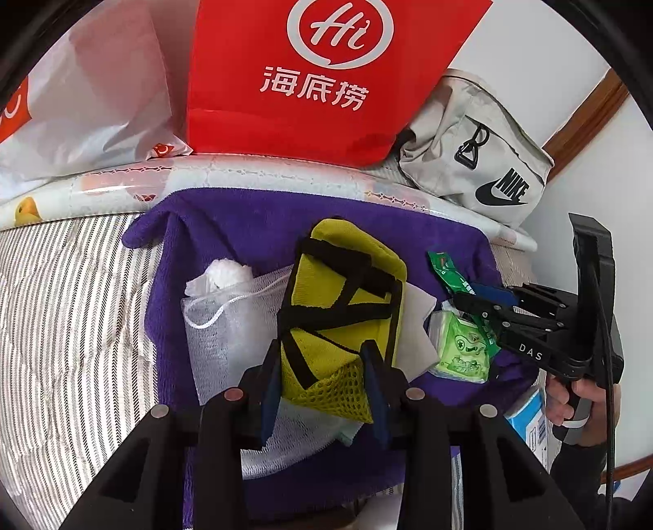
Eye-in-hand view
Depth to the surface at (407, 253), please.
231 mm
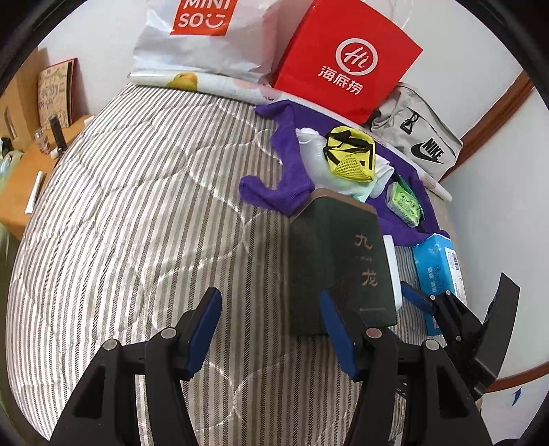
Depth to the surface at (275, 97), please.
285 mm
